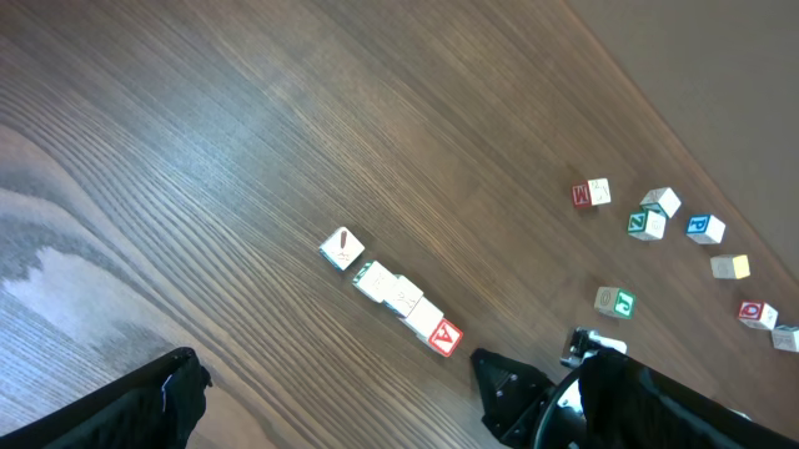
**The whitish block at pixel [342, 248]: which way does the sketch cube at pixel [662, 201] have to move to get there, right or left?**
Left.

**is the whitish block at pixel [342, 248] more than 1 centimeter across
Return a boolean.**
True

